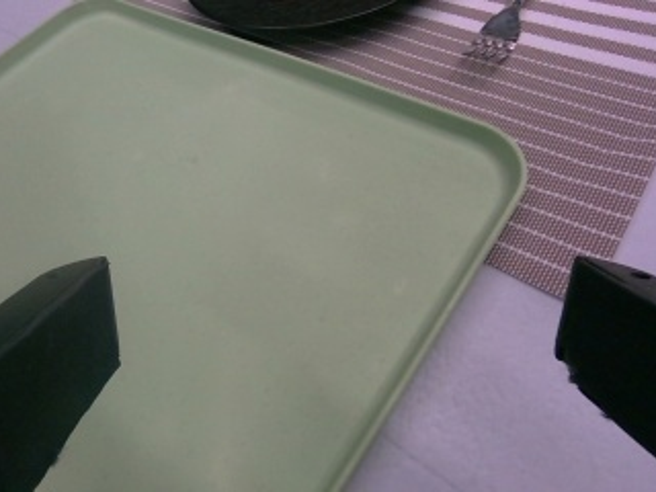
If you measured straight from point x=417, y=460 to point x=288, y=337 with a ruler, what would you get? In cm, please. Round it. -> Somewhere around 7 cm.
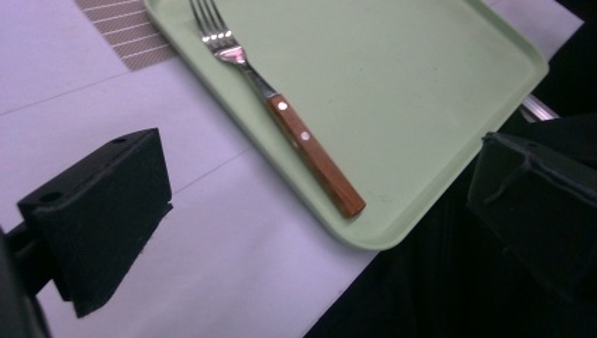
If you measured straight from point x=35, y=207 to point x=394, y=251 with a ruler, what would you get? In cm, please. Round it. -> Somewhere around 19 cm.
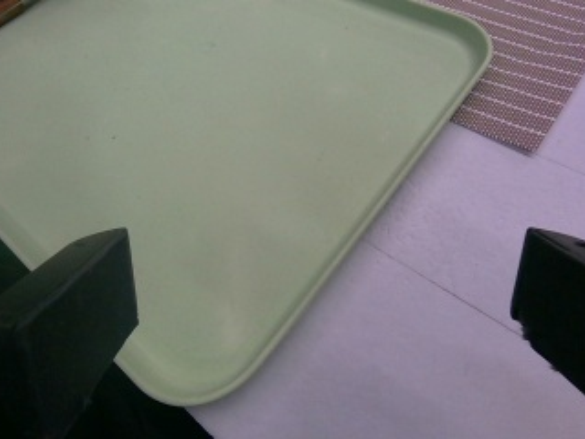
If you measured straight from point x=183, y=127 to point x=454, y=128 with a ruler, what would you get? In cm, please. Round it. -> Somewhere around 16 cm.
